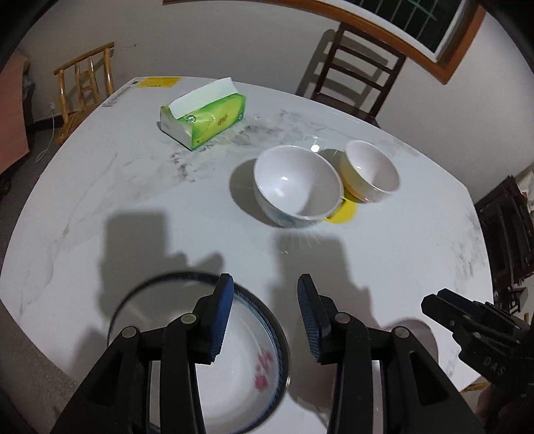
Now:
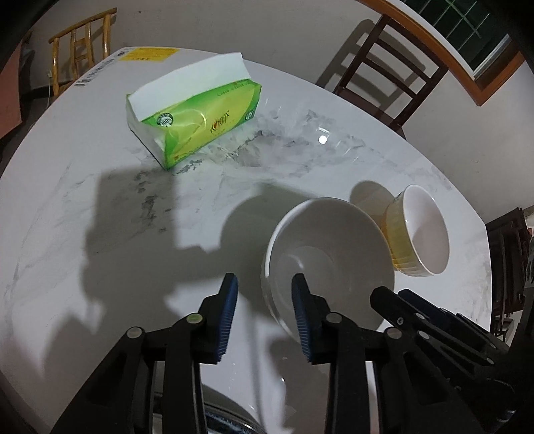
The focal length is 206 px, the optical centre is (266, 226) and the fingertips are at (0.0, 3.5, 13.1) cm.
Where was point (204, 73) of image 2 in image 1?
[210, 91]
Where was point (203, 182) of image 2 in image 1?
[215, 155]
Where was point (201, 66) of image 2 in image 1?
[208, 87]
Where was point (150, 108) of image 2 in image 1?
[181, 112]
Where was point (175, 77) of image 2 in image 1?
[193, 94]
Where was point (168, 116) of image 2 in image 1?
[192, 116]
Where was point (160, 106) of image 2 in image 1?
[187, 111]
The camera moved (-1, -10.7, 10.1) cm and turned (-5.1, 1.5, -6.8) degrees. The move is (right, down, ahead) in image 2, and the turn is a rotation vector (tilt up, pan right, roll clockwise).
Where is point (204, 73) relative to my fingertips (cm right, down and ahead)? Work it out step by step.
Same point in image 1: (210, 91)
Lens distortion: too large to triangulate
Depth ≈ 15.3 cm
Right of the camera ≈ -6.0 cm
Down from the camera ≈ -14.9 cm
Offset = (right, down, depth) - fingertips = (-6.0, -14.9, 15.3) - (0.0, 3.5, 13.1) = (-6.0, -18.4, 2.2) cm
Between the fingers? no
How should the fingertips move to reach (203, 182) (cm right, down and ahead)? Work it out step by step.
Same point in image 1: (215, 155)
Lens distortion: too large to triangulate
Depth ≈ 19.7 cm
Right of the camera ≈ -6.3 cm
Down from the camera ≈ -4.5 cm
Offset = (right, down, depth) - fingertips = (-6.3, -4.5, 19.7) - (0.0, 3.5, 13.1) = (-6.3, -8.0, 6.6) cm
Between the fingers? no
